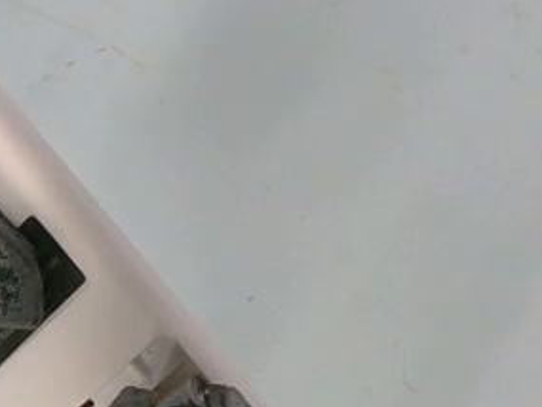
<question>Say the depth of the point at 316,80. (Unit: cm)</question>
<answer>44.3 cm</answer>
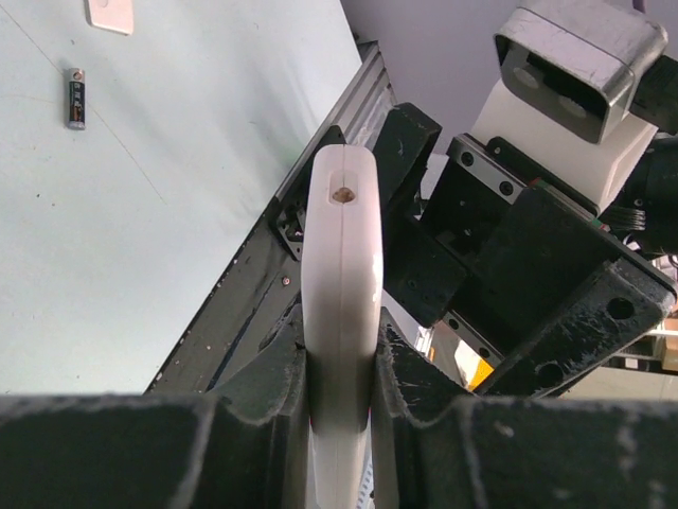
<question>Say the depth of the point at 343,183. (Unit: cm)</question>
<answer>10.4 cm</answer>
